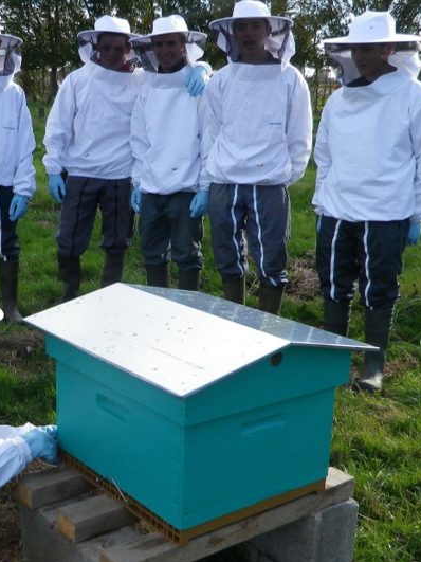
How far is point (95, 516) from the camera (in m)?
2.082
